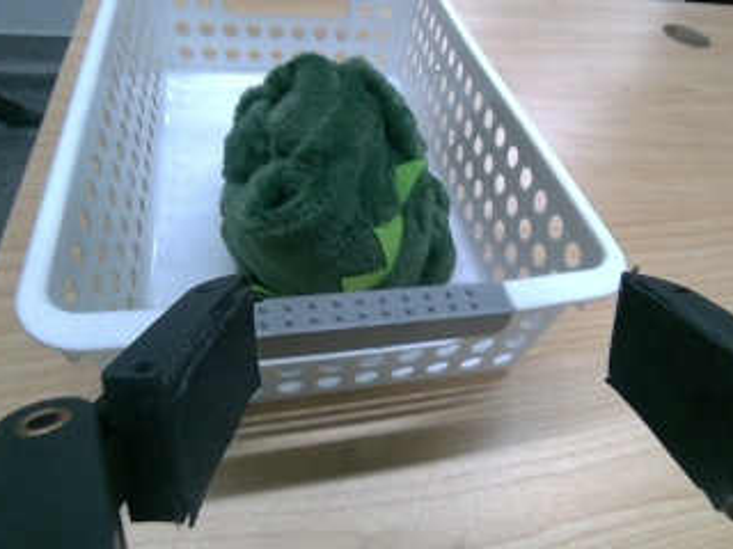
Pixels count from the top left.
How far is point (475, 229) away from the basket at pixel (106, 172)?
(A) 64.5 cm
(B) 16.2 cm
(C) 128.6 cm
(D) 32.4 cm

(B)

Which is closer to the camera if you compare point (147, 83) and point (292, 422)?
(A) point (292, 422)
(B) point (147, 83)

(A)

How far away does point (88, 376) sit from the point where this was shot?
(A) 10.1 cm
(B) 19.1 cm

(B)

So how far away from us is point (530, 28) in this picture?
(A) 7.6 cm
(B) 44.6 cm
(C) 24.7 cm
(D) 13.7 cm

(B)

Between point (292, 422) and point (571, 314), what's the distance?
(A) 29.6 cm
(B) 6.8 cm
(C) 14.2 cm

(C)

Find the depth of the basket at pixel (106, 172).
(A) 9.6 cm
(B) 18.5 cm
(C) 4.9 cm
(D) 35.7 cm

(B)

